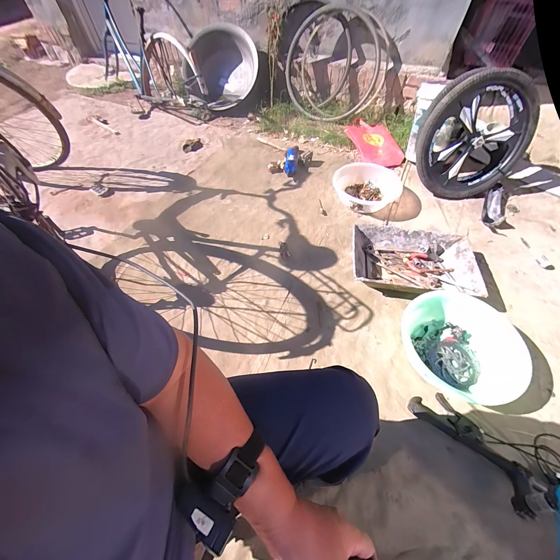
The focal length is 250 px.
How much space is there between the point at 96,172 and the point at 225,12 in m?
1.22

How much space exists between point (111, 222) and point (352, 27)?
161.2 centimetres

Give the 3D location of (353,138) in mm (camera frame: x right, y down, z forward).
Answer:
(447, -861, 1526)

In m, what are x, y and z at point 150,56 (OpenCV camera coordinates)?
(-0.958, -1.648, 1.849)

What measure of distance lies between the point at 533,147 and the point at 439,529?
189.1 cm

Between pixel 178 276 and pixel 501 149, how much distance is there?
5.244ft

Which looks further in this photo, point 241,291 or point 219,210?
point 219,210

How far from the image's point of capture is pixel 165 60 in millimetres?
1913

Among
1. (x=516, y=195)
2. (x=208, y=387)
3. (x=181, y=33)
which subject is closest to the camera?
(x=208, y=387)

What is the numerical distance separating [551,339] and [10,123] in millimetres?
2653

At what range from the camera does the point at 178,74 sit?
2.02m

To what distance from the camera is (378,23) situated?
128.7cm

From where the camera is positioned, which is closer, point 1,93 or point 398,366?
point 398,366

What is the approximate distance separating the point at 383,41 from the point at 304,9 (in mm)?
457

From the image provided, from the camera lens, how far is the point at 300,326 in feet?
3.06

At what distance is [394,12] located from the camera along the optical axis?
1275mm

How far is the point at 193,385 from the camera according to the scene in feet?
0.96

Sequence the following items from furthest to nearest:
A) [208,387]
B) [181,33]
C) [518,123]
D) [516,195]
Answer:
[181,33] → [516,195] → [518,123] → [208,387]

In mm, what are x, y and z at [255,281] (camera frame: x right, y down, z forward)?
(-104, 6, 1047)

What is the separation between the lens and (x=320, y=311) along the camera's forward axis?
37.71 inches

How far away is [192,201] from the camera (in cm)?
133.6

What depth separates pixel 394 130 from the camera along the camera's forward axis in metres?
1.62

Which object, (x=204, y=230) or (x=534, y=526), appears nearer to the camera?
(x=534, y=526)
